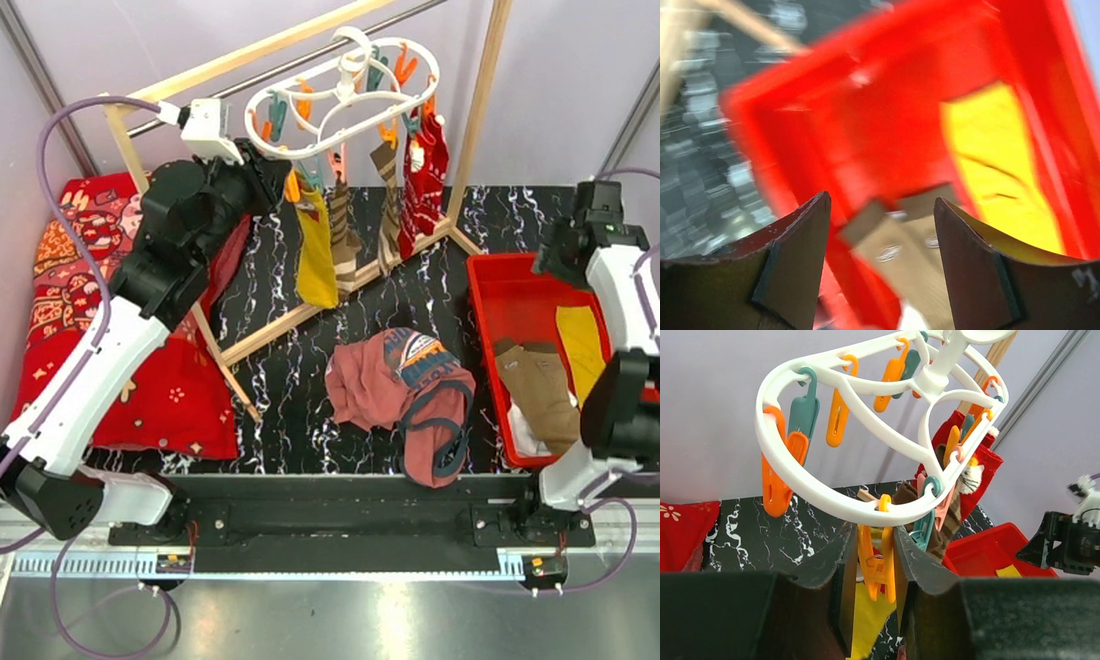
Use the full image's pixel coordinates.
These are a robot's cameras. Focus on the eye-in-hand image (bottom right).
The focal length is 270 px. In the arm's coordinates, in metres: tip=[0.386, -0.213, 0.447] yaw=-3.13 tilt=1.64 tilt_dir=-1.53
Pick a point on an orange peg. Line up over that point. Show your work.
Orange peg: pixel (877, 567)
Going straight down, the gripper lands at: (877, 532)
Gap right in the image: about 0.009 m
Gap up in the image: about -0.005 m
Image right, in the arm's axes = (cos(yaw), sin(yaw)) = (cos(-3.13), sin(-3.13)) = (-1.000, -0.012)
Image up, in the arm's axes = (-sin(yaw), cos(yaw)) = (0.012, -1.000)
Move = gap right * image right + gap up * image up = 0.009 * (-1.000, -0.012) + (-0.005) * (0.012, -1.000) = (-0.009, 0.005) m
Goal = tip + move = (0.386, -0.213) + (-0.009, 0.005) = (0.377, -0.208) m
Length of the move = sqrt((-0.009)^2 + 0.005^2) = 0.010 m
Lined up before the move (within 0.02 m)? 0.010 < 0.02, so yes
